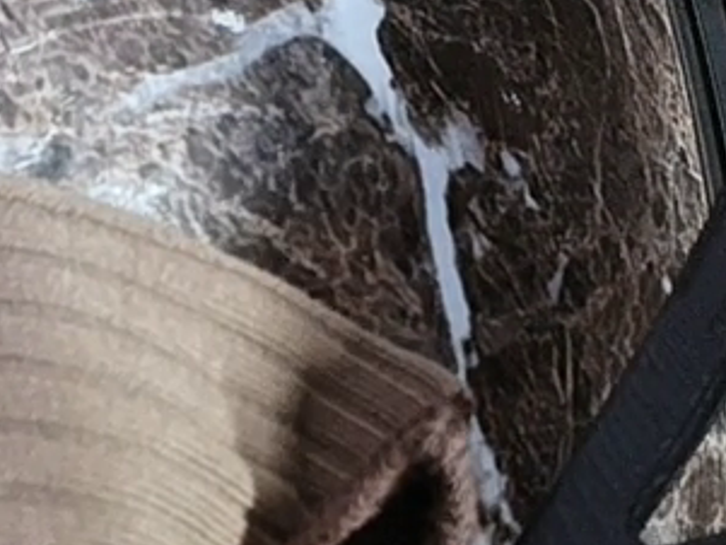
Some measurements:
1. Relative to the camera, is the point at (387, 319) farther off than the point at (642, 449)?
yes
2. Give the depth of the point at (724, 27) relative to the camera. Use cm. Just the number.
23.1
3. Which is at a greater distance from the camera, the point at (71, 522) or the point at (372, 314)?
point at (372, 314)
